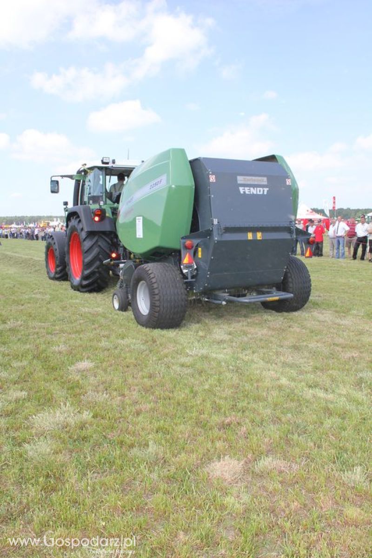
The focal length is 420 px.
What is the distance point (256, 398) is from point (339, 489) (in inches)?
42.2

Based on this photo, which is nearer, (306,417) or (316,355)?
(306,417)

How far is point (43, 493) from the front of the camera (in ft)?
6.83

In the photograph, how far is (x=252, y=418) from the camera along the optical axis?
2822 mm

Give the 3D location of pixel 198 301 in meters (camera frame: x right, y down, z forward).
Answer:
(0.20, 0.36, 6.86)

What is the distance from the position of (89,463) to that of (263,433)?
41.5 inches

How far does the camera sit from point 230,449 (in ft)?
8.10

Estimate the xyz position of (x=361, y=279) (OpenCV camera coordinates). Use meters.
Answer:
(4.05, 0.01, 9.80)

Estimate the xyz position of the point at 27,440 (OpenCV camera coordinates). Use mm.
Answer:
(-955, 971, 2553)

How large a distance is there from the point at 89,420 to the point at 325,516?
60.4 inches

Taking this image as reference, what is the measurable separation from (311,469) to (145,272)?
343 centimetres

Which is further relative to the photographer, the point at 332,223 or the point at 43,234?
the point at 43,234

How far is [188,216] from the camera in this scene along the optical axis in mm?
5133

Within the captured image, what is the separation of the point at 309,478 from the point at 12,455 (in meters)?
1.63

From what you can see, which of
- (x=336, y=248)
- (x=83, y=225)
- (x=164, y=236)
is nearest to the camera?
(x=164, y=236)

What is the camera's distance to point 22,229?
48.0 metres

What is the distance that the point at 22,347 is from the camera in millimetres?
4273

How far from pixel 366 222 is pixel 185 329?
40.4 ft

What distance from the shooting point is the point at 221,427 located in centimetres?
273

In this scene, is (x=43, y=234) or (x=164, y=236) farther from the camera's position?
(x=43, y=234)

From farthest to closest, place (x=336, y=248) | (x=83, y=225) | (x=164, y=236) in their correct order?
1. (x=336, y=248)
2. (x=83, y=225)
3. (x=164, y=236)

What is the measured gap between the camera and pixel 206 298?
5551 millimetres

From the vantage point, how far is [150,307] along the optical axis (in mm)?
5129
